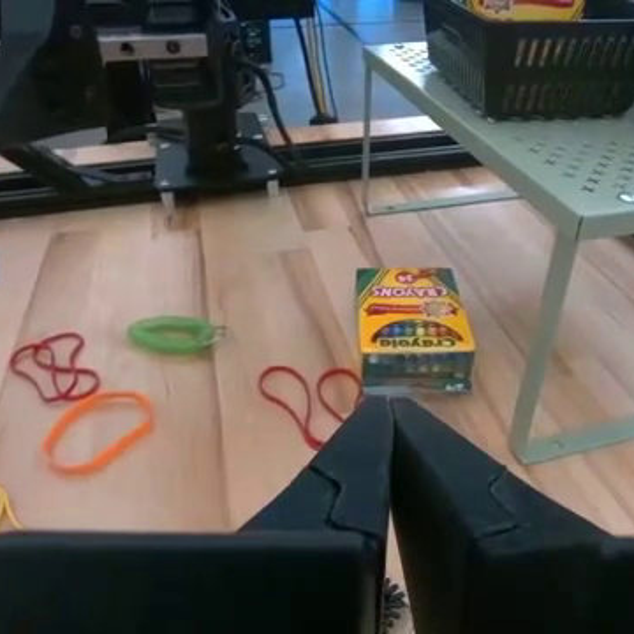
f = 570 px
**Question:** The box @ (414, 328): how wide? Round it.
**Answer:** About 7 cm

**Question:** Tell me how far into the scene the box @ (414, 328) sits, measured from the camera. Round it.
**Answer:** About 38 cm

